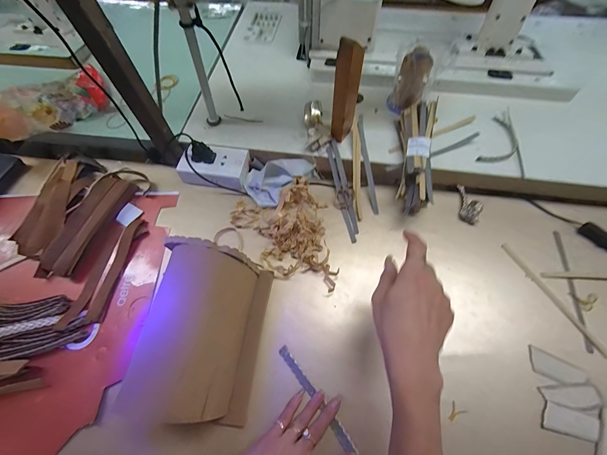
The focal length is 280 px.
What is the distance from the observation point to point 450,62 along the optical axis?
23.56 inches

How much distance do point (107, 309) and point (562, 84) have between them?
3.041 feet

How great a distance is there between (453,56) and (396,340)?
63.5cm

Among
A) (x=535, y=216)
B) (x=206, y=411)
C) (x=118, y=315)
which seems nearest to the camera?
(x=206, y=411)

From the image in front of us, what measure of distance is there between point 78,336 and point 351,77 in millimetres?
561

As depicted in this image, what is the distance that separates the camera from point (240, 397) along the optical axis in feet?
1.21

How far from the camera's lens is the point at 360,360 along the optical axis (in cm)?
38.8

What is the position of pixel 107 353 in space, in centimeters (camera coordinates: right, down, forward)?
(-28.2, 18.1, 40.3)

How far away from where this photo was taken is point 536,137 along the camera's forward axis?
51.9 centimetres

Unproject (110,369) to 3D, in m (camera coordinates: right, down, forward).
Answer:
(-0.271, 0.200, 0.393)

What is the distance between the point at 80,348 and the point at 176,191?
288 mm

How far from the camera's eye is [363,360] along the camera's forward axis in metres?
0.39

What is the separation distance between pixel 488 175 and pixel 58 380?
74.9 centimetres

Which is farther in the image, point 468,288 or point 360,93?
point 360,93

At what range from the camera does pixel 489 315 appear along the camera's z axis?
0.41 metres

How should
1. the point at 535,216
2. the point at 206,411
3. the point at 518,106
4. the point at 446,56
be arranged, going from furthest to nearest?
the point at 446,56, the point at 518,106, the point at 535,216, the point at 206,411

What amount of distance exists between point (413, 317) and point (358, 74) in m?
0.36

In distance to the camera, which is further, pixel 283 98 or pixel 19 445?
pixel 283 98

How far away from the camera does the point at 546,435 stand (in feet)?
1.13

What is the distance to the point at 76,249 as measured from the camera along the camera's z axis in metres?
0.46

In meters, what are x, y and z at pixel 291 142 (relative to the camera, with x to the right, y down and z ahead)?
(-0.024, -0.166, 0.547)

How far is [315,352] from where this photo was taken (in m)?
0.40

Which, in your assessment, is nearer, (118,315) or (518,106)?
(118,315)
